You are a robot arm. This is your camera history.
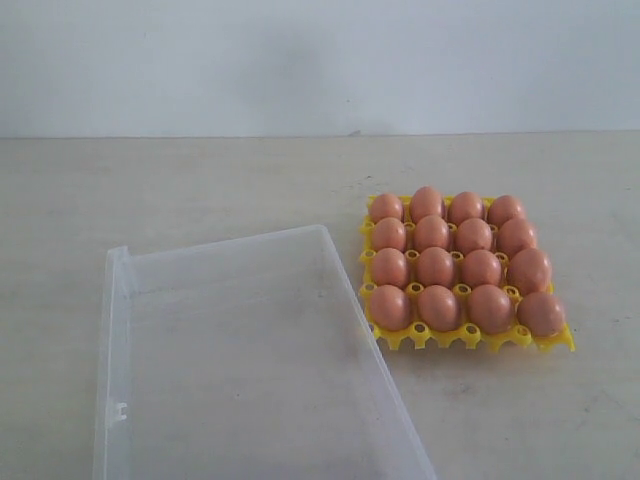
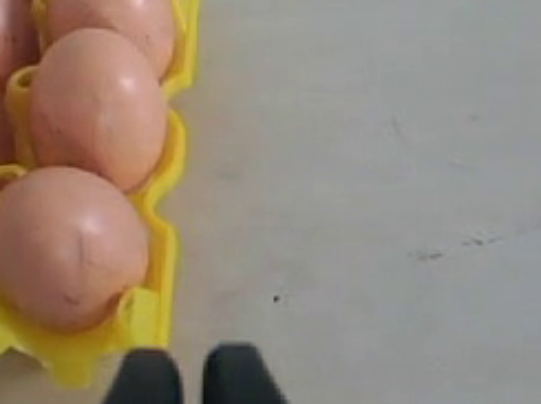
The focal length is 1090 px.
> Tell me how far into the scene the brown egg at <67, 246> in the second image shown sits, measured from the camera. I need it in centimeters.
28.2 cm.
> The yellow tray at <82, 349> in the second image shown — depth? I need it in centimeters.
29.1 cm.
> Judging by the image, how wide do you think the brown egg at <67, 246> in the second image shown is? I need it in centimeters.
4.4 cm.
